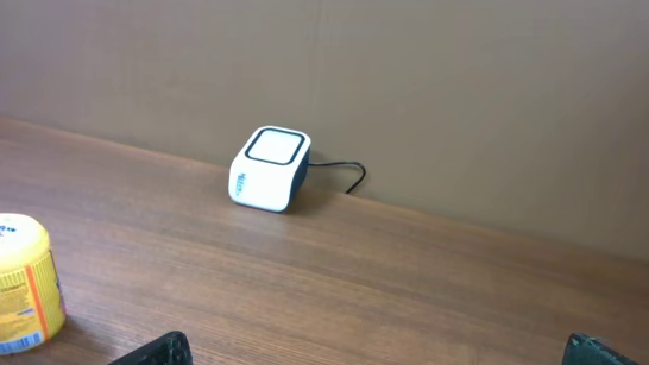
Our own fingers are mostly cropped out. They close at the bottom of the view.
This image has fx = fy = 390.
The distance from the gripper fingertips to the barcode is what? (Unit: millimeters) Reply in plain English.
Answer: From the fingertips, the distance to the barcode comes to 323 mm.
